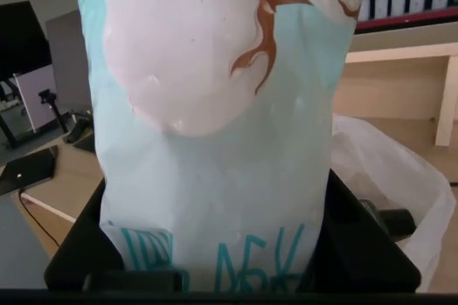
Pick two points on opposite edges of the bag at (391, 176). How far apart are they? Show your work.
Real size ≈ 17.4 cm
Edges: (350, 117), (441, 248)
Apparent size = √((441 − 350)² + (248 − 117)²) = 160 px
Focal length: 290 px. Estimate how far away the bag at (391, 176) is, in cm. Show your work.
Distance from the camera = focal length × real size ÷ apparent size = 290 × 17.4 ÷ 160 = 31.5 cm
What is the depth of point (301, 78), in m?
0.062
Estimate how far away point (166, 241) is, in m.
0.070
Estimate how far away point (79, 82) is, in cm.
80.3
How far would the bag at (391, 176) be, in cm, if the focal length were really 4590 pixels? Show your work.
Distance from the camera = focal length × real size ÷ apparent size = 4590 × 17.4 ÷ 160 = 499.2 cm
